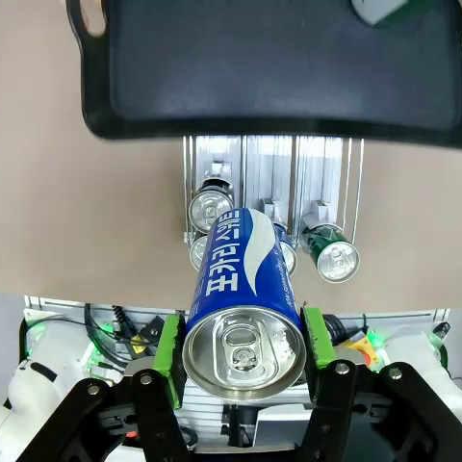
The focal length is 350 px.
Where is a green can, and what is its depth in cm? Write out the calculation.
Location: (336, 259)
Opposite edges: (313, 261), (350, 242)
Size in pixels = sqrt((350 - 313)^2 + (261 - 242)^2) = 42 px
Physical size ≈ 4.9 cm
Depth = focal length * physical size / size in pixels = 350 * 4.9 / 42 = 40.8 cm
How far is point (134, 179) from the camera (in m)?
0.517
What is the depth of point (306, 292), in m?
0.560
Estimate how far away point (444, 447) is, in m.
0.063
